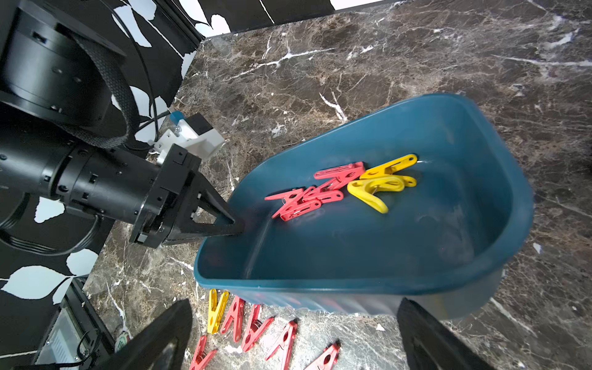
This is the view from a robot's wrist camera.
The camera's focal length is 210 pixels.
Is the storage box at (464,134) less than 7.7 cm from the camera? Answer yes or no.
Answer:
no
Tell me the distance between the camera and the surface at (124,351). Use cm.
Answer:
I'd say 6.5 cm.
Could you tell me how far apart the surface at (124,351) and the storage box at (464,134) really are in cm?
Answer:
Estimated: 21.4 cm.
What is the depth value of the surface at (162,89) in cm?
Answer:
It's roughly 62.6 cm from the lens.
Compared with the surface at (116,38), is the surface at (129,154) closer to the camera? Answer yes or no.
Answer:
yes
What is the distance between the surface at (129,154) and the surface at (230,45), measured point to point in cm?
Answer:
It comes to 48.1 cm.
